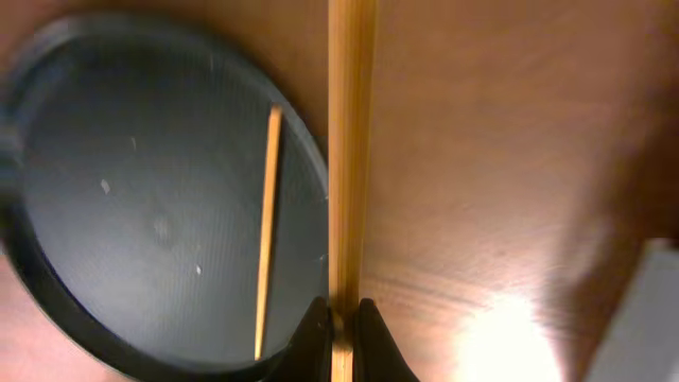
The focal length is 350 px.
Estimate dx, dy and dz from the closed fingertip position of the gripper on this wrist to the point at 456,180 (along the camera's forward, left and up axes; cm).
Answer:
(17.0, -9.3, 4.2)

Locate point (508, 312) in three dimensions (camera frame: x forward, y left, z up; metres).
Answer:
(0.282, -0.142, -0.101)

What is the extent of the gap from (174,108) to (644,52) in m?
0.347

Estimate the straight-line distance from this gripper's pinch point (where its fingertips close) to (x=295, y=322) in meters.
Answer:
0.252

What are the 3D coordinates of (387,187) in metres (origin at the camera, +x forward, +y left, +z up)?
(0.277, -0.041, 0.002)

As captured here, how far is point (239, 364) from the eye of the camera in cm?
35.6

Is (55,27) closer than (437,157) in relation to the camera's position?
No

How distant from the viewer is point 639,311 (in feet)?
0.816

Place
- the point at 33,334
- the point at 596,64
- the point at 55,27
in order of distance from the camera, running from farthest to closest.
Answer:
the point at 33,334, the point at 55,27, the point at 596,64

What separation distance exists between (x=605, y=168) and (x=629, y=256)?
7.0 cm

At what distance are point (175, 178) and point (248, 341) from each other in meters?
0.176

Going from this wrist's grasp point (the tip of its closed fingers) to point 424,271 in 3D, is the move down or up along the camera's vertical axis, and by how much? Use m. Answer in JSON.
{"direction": "down", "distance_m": 0.033}

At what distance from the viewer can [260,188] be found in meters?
0.298

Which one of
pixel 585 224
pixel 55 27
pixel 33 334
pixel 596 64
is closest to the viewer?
pixel 596 64

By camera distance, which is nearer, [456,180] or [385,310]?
[456,180]

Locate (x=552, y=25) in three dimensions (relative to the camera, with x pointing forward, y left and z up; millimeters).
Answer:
(226, -143, 108)

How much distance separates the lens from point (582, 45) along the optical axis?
0.225 m

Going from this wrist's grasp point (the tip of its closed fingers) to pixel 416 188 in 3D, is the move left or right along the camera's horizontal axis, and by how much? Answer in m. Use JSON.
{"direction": "right", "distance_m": 0.063}

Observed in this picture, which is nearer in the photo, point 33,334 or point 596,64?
point 596,64

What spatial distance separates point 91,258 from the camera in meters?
0.364

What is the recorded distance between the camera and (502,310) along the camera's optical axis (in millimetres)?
282

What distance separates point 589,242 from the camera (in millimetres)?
255

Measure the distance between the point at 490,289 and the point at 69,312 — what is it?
1.444ft

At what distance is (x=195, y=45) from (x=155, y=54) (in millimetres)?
40

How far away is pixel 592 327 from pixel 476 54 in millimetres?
231

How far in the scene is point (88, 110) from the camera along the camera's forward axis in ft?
1.037

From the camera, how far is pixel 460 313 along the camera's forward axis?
0.291 metres
